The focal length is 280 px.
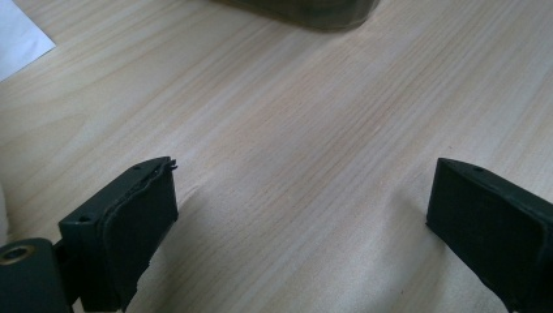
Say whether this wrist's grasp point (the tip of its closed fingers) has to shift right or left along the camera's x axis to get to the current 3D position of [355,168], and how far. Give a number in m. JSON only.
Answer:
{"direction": "right", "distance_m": 0.020}

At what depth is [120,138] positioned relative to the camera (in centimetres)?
11.4

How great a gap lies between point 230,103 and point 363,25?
3.22 inches

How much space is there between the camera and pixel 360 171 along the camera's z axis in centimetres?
10.7

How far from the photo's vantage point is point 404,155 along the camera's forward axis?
110 millimetres

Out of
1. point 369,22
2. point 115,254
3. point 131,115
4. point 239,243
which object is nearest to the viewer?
point 115,254

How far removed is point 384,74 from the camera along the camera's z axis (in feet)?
0.423

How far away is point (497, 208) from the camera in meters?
0.063

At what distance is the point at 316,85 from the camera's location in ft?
0.414

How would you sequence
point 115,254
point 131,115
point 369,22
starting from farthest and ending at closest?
point 369,22 > point 131,115 > point 115,254

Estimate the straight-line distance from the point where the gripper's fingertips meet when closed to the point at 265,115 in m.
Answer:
0.029

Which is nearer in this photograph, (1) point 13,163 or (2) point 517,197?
(2) point 517,197

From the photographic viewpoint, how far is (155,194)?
0.076 m

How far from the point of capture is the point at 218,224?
0.098 metres

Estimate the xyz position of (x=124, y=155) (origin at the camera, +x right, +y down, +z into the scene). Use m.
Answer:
(-0.059, 0.000, 0.110)

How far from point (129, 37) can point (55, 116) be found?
0.052 m

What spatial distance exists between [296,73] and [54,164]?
4.17 inches

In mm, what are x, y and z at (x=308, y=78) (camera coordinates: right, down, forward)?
(15, -35, 128)

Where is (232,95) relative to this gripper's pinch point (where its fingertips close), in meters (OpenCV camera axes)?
(-0.029, -0.033, 0.011)

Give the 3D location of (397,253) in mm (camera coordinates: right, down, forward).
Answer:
(41, 33, 94)

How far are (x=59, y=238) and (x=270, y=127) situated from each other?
8.3 cm

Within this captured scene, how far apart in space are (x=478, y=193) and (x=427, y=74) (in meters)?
0.080

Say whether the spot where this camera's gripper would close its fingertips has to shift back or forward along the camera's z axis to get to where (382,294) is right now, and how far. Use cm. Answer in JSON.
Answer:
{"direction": "back", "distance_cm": 2.4}

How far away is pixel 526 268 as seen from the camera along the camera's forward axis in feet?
0.191

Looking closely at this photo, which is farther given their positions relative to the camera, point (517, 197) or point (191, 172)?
point (191, 172)

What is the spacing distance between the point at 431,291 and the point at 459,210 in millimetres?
31
